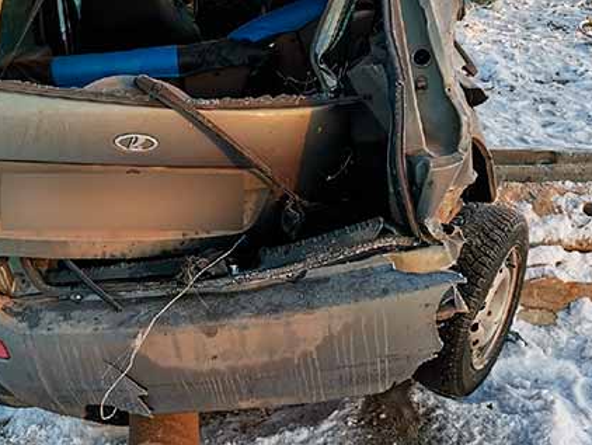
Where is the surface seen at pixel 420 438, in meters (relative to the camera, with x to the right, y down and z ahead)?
(0.44, 0.78, 2.79)

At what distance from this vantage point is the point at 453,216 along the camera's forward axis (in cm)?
280

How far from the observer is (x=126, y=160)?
6.63 ft

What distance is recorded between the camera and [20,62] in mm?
2863

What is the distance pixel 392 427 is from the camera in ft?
9.28

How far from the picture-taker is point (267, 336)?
210 centimetres

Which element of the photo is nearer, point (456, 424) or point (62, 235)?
point (62, 235)

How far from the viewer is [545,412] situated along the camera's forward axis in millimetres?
2889

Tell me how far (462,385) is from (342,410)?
45 centimetres

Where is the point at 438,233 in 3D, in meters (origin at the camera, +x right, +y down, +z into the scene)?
(0.41, 0.03, 2.31)

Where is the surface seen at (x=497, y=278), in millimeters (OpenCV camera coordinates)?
(718, 204, 2839)

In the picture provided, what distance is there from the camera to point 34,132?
77.0 inches

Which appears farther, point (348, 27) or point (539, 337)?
point (539, 337)

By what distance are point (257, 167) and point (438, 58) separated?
27.5 inches

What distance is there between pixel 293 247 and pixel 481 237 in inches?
33.1

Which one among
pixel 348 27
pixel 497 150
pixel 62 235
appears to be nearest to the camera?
pixel 62 235

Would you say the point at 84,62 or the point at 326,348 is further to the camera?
the point at 84,62

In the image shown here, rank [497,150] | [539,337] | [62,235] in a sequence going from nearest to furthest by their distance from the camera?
[62,235] < [539,337] < [497,150]

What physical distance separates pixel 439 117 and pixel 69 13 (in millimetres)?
2105

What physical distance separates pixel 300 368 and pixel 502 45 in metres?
6.27

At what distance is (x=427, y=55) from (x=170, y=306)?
112 cm

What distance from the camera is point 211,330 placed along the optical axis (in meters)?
2.08

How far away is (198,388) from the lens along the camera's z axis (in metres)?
2.17
